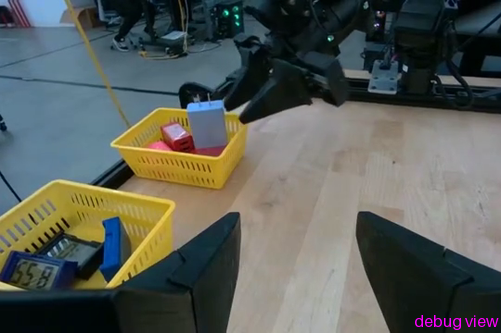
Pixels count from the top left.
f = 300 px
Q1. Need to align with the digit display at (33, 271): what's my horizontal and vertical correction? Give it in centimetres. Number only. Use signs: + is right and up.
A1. (-21.3, -11.4)

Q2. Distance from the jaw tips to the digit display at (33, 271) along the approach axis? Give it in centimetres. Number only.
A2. 11.3

